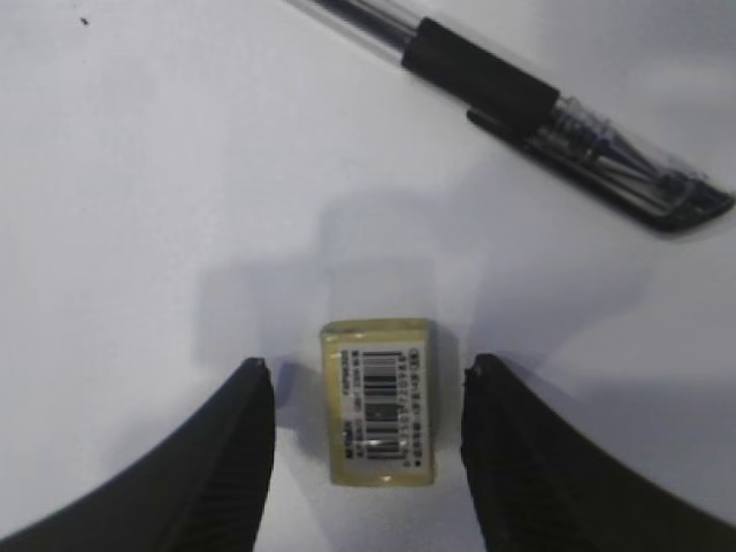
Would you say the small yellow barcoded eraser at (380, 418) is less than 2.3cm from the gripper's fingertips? yes
